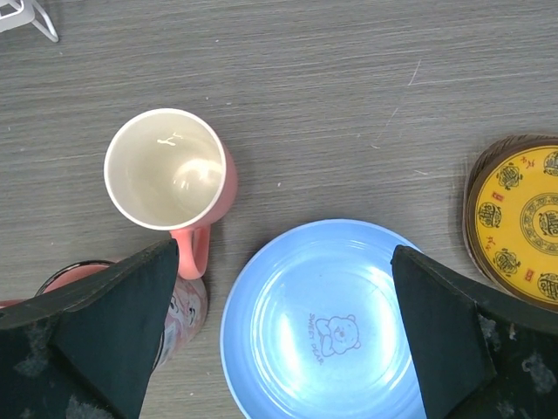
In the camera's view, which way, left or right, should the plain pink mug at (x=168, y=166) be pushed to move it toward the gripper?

Right.

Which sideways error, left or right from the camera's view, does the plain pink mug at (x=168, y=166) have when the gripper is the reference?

Left.

